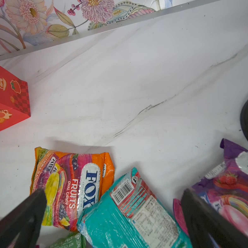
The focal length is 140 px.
1. If I'm looking through this camera, how far away is the teal packet @ (x=131, y=214)?
(a) 20.7 centimeters
(b) 12.2 centimeters
a
2. What move in the plane normal to the approach direction makes the tool tip face the teal packet @ (x=131, y=214) head-on?
(a) left: 3.1 centimeters, then up: 12.7 centimeters
(b) right: 3.1 centimeters, then down: 12.7 centimeters
(c) right: 3.1 centimeters, then up: 12.7 centimeters
(d) left: 3.1 centimeters, then down: 12.7 centimeters
b
